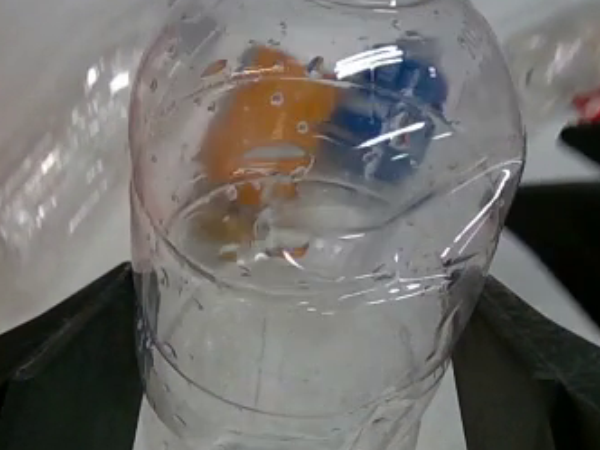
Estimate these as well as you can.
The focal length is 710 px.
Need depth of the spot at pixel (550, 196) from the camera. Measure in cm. Approximately 27.4 centimeters.
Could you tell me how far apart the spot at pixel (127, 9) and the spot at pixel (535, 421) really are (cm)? Approximately 40.7 centimeters.
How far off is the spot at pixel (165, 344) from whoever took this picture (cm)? Approximately 13.3 centimeters.
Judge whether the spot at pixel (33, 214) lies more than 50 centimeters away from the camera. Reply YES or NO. NO.
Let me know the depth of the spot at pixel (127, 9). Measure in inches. Approximately 17.2 inches.
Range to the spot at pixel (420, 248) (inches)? Approximately 4.8 inches.
